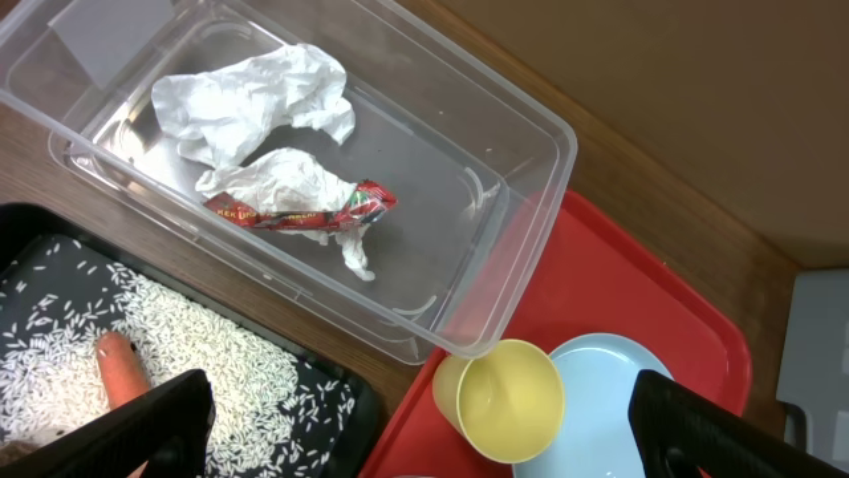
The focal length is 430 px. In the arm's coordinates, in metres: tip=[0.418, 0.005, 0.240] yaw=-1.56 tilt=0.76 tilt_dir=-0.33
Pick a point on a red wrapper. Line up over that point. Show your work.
Red wrapper: at (373, 199)
Going straight down, the gripper lands at: (323, 363)
Gap right in the picture ≈ 0.021 m
Gap up in the picture ≈ 0.113 m
Picture right, in the arm's axes = (cos(yaw), sin(yaw)) = (cos(-1.56), sin(-1.56)) = (0.011, -1.000)
Picture up, in the arm's axes = (-sin(yaw), cos(yaw)) = (1.000, 0.011)
Move = gap right × picture right + gap up × picture up = 0.021 × (0.011, -1.000) + 0.113 × (1.000, 0.011) = (0.113, -0.020) m
Goal = tip + move = (0.418, 0.005) + (0.113, -0.020) = (0.531, -0.015) m
Distance to move = √(0.113² + (-0.020)²) = 0.115 m
Lined up already (within 0.02 m)? 0.115 ≥ 0.02, so no
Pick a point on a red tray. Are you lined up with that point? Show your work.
Red tray: at (602, 287)
Going straight down, the gripper lands at: (323, 363)
Gap right in the picture ≈ 0.261 m
Gap up in the picture ≈ 0.071 m
Picture right, in the arm's axes = (cos(yaw), sin(yaw)) = (cos(-1.56), sin(-1.56)) = (0.011, -1.000)
Picture up, in the arm's axes = (-sin(yaw), cos(yaw)) = (1.000, 0.011)
Move = gap right × picture right + gap up × picture up = 0.261 × (0.011, -1.000) + 0.071 × (1.000, 0.011) = (0.074, -0.260) m
Goal = tip + move = (0.418, 0.005) + (0.074, -0.260) = (0.492, -0.255) m
Distance to move = √(0.074² + (-0.260)²) = 0.270 m
Lined up (within 0.02 m)? 0.270 ≥ 0.02, so no
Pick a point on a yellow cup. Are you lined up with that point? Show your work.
Yellow cup: at (499, 393)
Going straight down, the gripper lands at: (323, 363)
Gap right in the picture ≈ 0.129 m
Gap up in the picture ≈ -0.020 m
Picture right, in the arm's axes = (cos(yaw), sin(yaw)) = (cos(-1.56), sin(-1.56)) = (0.011, -1.000)
Picture up, in the arm's axes = (-sin(yaw), cos(yaw)) = (1.000, 0.011)
Move = gap right × picture right + gap up × picture up = 0.129 × (0.011, -1.000) + (-0.020) × (1.000, 0.011) = (-0.019, -0.129) m
Goal = tip + move = (0.418, 0.005) + (-0.019, -0.129) = (0.399, -0.124) m
Distance to move = √((-0.019)² + (-0.129)²) = 0.130 m
Lined up (within 0.02 m)? 0.130 ≥ 0.02, so no
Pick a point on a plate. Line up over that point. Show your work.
Plate: at (600, 360)
Going straight down, the gripper lands at: (323, 363)
Gap right in the picture ≈ 0.249 m
Gap up in the picture ≈ 0.003 m
Picture right, in the arm's axes = (cos(yaw), sin(yaw)) = (cos(-1.56), sin(-1.56)) = (0.011, -1.000)
Picture up, in the arm's axes = (-sin(yaw), cos(yaw)) = (1.000, 0.011)
Move = gap right × picture right + gap up × picture up = 0.249 × (0.011, -1.000) + 0.003 × (1.000, 0.011) = (0.006, -0.249) m
Goal = tip + move = (0.418, 0.005) + (0.006, -0.249) = (0.424, -0.244) m
Distance to move = √(0.006² + (-0.249)²) = 0.249 m
Lined up already (within 0.02 m)? 0.249 ≥ 0.02, so no
